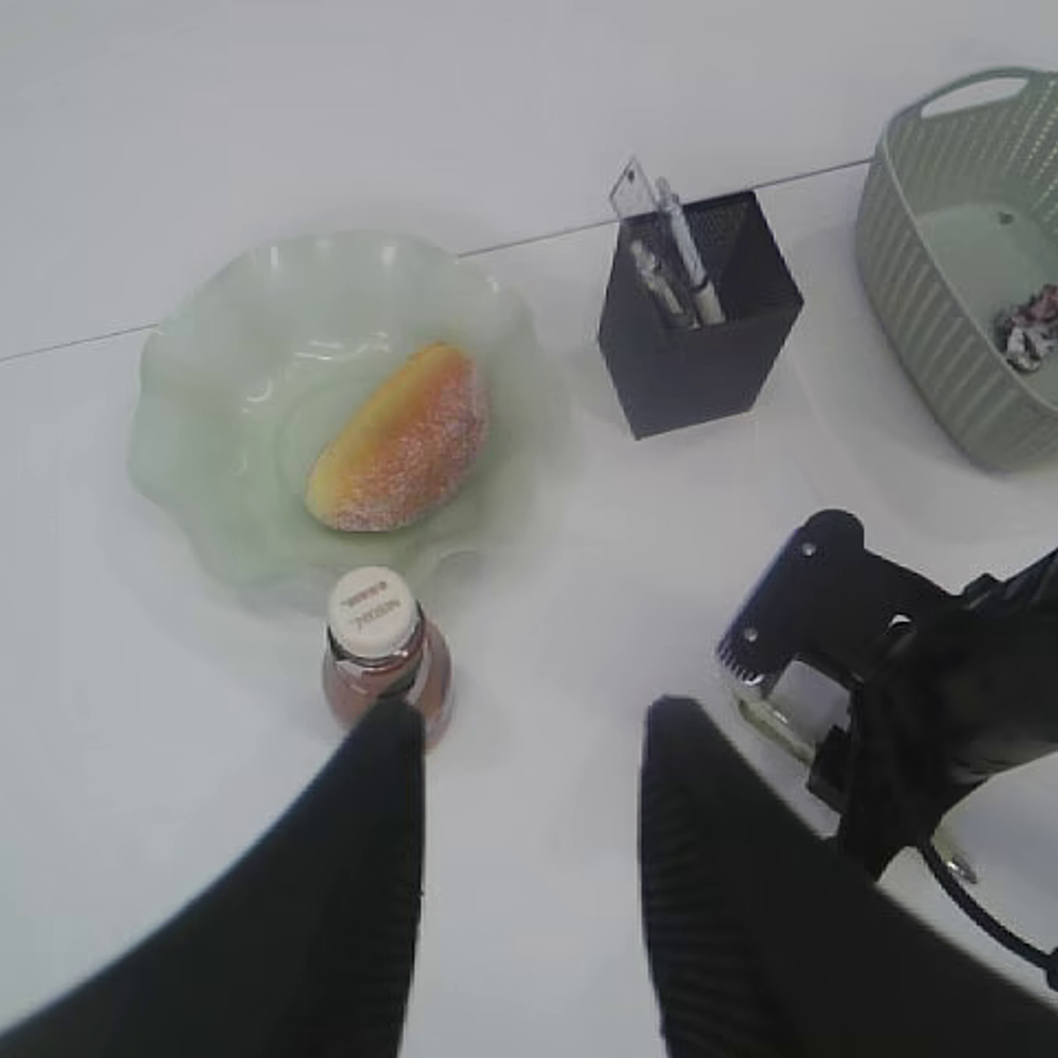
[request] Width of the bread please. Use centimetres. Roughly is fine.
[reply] 6
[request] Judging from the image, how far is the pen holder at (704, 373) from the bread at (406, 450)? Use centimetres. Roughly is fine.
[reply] 16
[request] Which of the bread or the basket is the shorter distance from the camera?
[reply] bread
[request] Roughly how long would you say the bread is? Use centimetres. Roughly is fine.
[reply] 11
